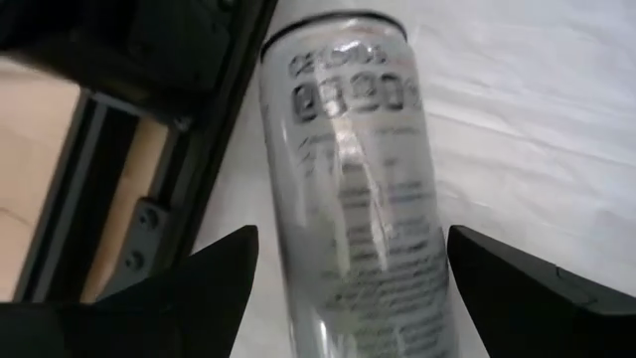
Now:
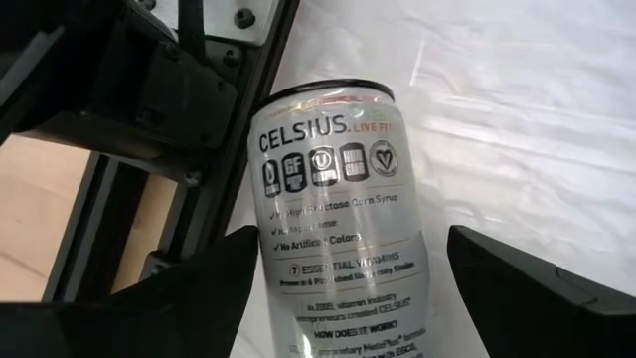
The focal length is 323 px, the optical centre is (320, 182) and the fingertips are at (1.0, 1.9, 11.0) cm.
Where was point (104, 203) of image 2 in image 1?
[92, 151]
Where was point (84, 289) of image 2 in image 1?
[70, 246]
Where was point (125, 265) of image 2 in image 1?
[114, 214]
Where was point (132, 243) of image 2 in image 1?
[121, 192]
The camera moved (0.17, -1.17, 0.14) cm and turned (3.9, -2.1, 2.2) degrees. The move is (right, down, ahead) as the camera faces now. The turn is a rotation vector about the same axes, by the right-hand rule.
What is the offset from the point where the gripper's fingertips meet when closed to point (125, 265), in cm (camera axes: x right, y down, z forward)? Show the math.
Match in image 1: (114, 214)
Lens distortion: small
With the camera's turn undone = (114, 214) rotated by (-3.9, 2.1, -2.2) degrees = (130, 243)
Shift in y = 243 - 265 = -22 px
Pixels from centre = 243 - 182 = 61 px
Depth = (focal length · move down - pixels from centre · move ahead) / shift = (323 · (-1.17) - 61 · 0.14) / (-22) = (-377.91 - 8.54) / (-22) = -386.45 / (-22) = 17.6 cm
Right of the camera ≈ -10.8 cm
Down from the camera ≈ 4.6 cm
Offset = (right, down, depth) - fingertips = (-10.8, 4.6, 17.6) - (1.0, 1.9, 11.0) = (-11.8, 2.7, 6.6) cm
Is that point where the fingertips would close? no
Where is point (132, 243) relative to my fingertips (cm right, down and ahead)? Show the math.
Match in image 1: (121, 192)
Lens distortion: small
With the camera's turn undone = (121, 192) rotated by (-3.9, 2.1, -2.2) degrees = (137, 221)
Shift in y = 221 - 243 = -22 px
Pixels from centre = 221 - 182 = 39 px
Depth = (focal length · move down - pixels from centre · move ahead) / shift = (323 · (-1.17) - 39 · 0.14) / (-22) = (-377.91 - 5.46) / (-22) = -383.37 / (-22) = 17.4 cm
Right of the camera ≈ -10.3 cm
Down from the camera ≈ 3.3 cm
Offset = (right, down, depth) - fingertips = (-10.3, 3.3, 17.4) - (1.0, 1.9, 11.0) = (-11.3, 1.4, 6.4) cm
Is that point where the fingertips would close? no
